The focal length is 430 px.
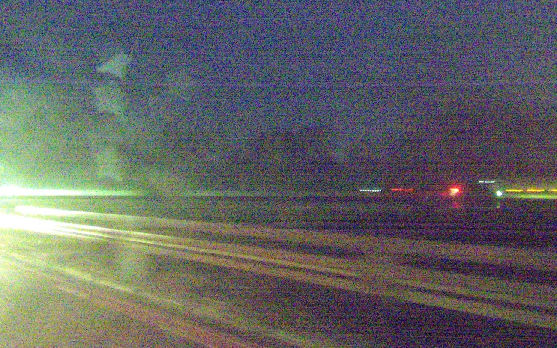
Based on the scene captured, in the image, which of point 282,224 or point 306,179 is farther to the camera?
point 306,179

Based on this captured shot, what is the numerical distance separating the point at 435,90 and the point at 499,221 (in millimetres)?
2526

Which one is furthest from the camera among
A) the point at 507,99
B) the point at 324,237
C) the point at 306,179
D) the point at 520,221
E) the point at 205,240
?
the point at 306,179

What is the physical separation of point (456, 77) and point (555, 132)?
93.3 inches

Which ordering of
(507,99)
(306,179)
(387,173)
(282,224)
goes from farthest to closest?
(306,179), (282,224), (387,173), (507,99)

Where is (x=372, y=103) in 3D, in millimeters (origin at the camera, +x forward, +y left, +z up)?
(8269, -1868, 1343)

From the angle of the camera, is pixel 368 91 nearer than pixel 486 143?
No

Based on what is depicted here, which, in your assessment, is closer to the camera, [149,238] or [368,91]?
[368,91]

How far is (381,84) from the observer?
24.2 feet

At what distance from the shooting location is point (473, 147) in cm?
841

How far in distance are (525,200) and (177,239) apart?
881cm

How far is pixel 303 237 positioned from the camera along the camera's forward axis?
41.3 feet

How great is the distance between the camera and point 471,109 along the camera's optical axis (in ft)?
24.9

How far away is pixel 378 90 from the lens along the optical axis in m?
8.13

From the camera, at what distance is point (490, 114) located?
7.81 m

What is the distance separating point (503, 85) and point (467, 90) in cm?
134

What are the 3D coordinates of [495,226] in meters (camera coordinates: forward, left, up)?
(7.12, -3.76, -0.89)

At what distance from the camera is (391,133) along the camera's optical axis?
9.33 metres

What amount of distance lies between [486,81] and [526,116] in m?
1.16

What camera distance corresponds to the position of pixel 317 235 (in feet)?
43.0

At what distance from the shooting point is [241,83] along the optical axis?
7.76 feet

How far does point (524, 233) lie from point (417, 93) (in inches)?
132

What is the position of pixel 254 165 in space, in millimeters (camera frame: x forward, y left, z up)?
(77514, 4077, 1489)
